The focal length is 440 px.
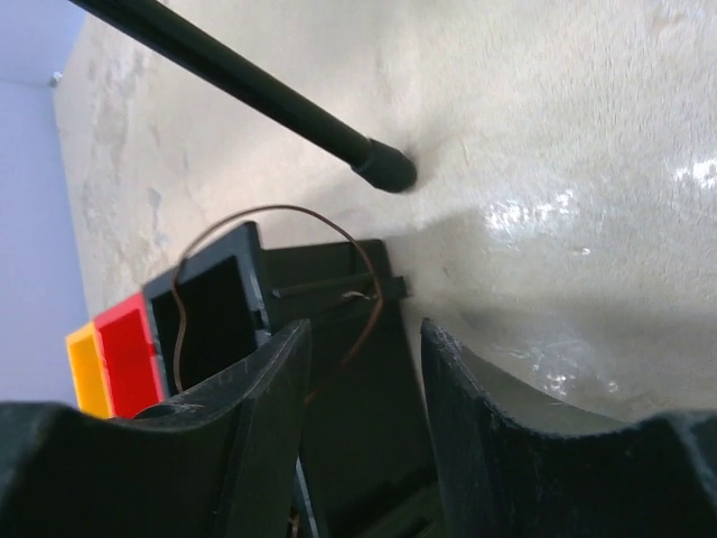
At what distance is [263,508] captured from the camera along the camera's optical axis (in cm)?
8.8

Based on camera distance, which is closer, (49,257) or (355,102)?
(355,102)

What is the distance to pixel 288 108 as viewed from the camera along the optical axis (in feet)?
0.51

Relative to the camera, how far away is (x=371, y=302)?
7.57 inches

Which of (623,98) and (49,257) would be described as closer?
(623,98)

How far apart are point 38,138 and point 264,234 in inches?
25.81

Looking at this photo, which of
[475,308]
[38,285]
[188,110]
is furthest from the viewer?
[38,285]

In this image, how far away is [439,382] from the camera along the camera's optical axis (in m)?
0.11

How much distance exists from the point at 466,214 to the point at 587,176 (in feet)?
0.16

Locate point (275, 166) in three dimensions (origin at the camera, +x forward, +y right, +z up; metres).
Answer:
(0.271, -0.057, 0.067)

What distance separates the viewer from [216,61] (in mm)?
138

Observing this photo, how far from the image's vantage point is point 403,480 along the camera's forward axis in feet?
0.60

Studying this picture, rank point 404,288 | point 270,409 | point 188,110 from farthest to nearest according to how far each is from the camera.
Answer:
point 188,110
point 404,288
point 270,409

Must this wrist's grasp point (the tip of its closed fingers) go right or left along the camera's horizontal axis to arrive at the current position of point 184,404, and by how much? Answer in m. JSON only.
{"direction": "left", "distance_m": 0.031}

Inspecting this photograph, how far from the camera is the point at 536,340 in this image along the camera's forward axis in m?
0.17

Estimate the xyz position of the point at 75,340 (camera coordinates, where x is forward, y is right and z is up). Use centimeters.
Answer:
(37.5, -25.1, -5.5)

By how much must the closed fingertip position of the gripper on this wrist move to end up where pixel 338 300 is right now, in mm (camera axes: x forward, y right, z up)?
(31, -10, 8)

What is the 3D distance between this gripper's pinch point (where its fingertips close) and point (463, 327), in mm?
57

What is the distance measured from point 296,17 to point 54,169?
672 millimetres

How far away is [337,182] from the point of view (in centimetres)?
23.2

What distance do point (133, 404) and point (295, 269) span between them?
237 millimetres

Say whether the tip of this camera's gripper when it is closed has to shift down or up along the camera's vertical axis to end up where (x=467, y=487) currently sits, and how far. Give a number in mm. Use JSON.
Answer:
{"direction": "down", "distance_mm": 22}

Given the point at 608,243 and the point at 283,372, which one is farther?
the point at 608,243

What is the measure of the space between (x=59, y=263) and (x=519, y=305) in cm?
77.2

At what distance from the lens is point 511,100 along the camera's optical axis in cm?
16.0

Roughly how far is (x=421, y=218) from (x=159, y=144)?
0.999ft

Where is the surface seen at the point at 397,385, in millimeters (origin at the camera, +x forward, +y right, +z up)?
(195, 13, -48)
